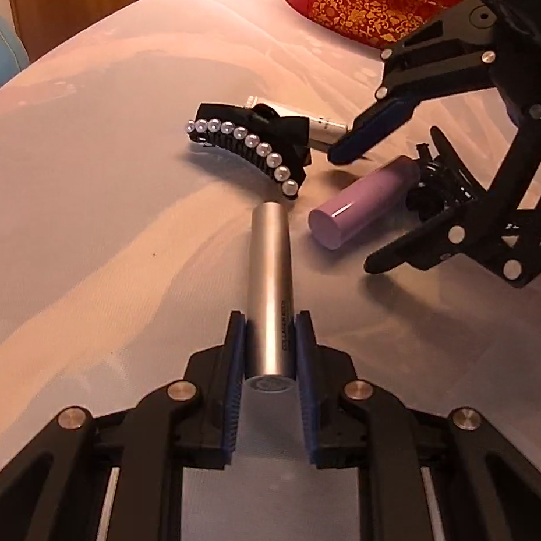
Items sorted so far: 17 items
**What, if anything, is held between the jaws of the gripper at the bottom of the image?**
A silver cylindrical tube

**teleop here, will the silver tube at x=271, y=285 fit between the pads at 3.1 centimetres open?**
Yep.

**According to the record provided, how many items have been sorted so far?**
17 items

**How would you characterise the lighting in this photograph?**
Warm, with soft shadows

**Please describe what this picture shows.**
A black gripper holds a silver cylindrical tube above a pale cloth-covered surface, where a black hair clip with pearl-like beads and other small items lie near a second black gripper.

